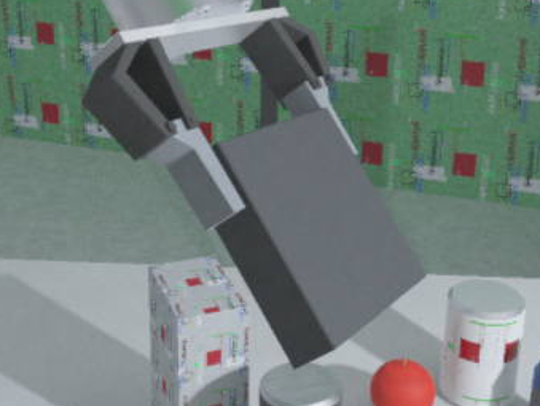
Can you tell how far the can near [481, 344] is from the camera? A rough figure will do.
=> 34in.
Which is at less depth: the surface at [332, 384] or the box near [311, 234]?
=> The box near [311, 234].
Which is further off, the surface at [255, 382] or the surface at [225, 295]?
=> The surface at [255, 382].
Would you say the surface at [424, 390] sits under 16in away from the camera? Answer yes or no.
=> No.
